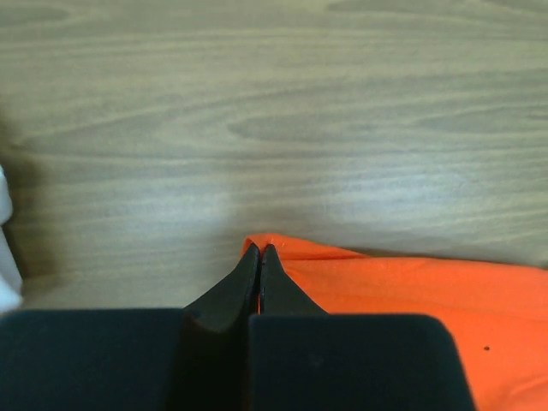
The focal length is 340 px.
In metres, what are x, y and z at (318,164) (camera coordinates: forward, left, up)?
(0.201, -0.026, 0.027)

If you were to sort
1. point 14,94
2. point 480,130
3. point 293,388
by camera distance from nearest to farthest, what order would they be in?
1. point 293,388
2. point 14,94
3. point 480,130

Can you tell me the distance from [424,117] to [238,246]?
13.8 cm

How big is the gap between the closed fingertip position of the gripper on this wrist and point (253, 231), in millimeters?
52

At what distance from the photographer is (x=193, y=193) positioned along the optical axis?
0.646 ft

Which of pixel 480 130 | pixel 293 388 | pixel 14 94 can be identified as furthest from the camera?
pixel 480 130

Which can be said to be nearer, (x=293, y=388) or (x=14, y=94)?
(x=293, y=388)

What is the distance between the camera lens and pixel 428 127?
20.5 centimetres

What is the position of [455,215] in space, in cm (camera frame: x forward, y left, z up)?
(20.9, -11.2, -0.4)

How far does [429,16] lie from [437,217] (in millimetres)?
122

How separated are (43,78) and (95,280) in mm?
119

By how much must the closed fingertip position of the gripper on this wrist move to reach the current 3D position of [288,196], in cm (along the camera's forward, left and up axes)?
(5.2, -1.3, 2.7)

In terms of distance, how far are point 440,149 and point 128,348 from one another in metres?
0.216

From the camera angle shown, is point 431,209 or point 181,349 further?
point 431,209

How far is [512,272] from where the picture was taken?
20.8 centimetres

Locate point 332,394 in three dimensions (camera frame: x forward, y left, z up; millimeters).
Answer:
(28, -5, -16)

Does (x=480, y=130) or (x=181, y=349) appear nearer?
(x=181, y=349)

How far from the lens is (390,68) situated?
7.91 inches

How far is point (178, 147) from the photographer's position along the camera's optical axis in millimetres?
195

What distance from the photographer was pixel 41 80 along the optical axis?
0.614 ft

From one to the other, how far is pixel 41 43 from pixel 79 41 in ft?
0.067

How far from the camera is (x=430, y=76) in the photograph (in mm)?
203

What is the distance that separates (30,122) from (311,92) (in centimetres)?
16.2

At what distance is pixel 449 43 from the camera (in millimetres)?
203

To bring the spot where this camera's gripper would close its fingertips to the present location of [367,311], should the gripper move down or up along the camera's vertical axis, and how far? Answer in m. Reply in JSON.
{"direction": "down", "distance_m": 0.043}

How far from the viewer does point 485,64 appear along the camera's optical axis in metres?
0.205

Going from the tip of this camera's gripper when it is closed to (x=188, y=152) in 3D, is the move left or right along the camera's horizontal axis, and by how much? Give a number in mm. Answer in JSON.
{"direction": "left", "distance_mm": 45}
